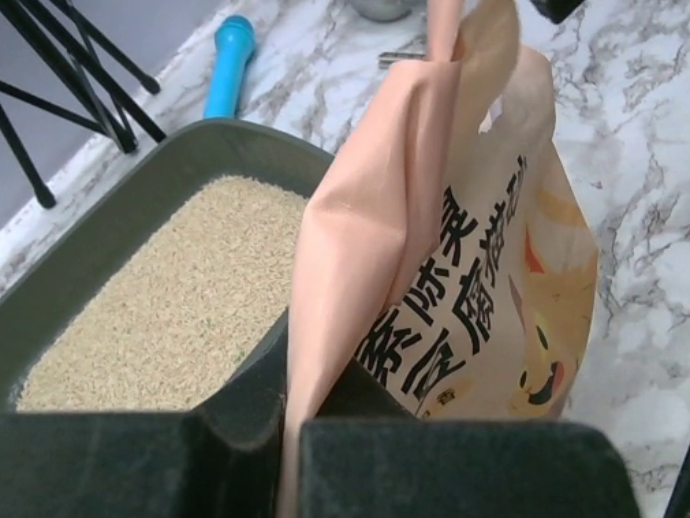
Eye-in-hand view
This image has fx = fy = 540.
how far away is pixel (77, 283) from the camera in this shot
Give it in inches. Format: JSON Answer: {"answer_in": 19.6}
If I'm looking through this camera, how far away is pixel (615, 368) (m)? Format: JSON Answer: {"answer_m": 0.332}
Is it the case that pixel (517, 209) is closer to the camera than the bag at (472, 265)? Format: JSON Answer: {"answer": false}
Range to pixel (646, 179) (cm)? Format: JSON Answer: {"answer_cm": 39.7}
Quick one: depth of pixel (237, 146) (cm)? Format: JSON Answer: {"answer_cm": 51.7}
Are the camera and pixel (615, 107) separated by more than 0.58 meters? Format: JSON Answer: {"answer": false}
